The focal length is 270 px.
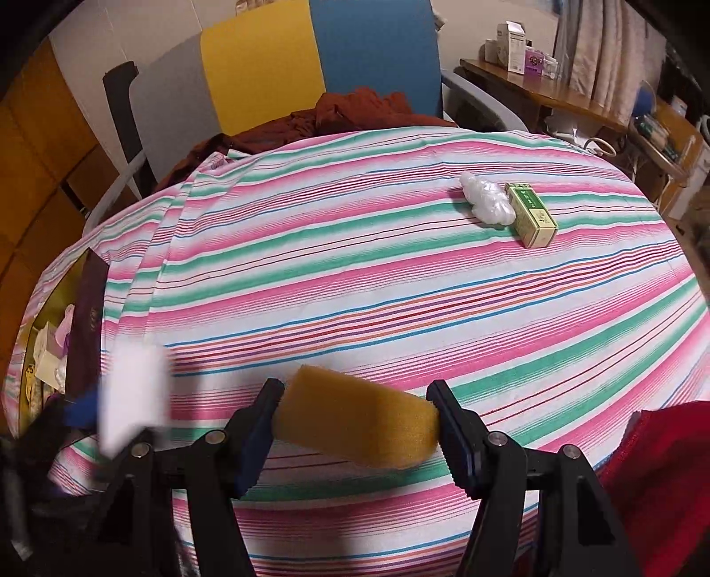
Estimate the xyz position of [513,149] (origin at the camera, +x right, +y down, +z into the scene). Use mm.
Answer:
(238, -241, 304)

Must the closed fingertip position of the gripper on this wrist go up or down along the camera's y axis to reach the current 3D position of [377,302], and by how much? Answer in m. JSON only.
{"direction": "up", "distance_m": 0.044}

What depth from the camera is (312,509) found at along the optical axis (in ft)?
0.460

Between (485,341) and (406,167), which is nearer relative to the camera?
(485,341)

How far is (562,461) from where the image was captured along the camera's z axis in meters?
0.057

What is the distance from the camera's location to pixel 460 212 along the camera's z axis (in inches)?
9.94

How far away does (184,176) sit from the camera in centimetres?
53.9

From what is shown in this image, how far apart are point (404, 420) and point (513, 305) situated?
0.513 feet

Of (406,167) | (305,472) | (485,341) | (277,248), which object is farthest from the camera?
(406,167)

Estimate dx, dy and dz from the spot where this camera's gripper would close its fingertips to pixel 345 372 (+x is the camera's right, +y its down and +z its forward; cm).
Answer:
(-0.7, 0.6, 5.9)

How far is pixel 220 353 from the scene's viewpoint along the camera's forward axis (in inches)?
8.13

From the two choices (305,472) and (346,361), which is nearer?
(305,472)

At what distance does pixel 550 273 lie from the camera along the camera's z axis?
0.669ft

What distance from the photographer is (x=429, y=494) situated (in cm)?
13.8

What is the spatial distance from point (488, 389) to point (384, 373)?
0.245 feet

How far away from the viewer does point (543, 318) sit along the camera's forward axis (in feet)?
0.606

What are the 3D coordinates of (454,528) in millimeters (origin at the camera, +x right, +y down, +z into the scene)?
(64, 138, 123)

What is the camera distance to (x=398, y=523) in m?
0.131

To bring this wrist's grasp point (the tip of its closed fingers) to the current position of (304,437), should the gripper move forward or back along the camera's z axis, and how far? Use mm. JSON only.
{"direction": "back", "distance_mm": 38}

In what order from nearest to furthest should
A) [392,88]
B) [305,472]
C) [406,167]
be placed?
[305,472], [406,167], [392,88]

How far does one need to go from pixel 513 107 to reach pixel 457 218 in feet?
2.475

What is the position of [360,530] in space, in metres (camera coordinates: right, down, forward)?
(0.004, 0.137, 0.130)

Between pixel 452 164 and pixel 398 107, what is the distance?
1.363 feet

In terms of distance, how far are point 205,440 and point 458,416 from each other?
87 mm

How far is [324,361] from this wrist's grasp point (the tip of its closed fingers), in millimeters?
69

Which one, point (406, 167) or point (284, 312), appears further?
point (406, 167)

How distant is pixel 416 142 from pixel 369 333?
287 mm
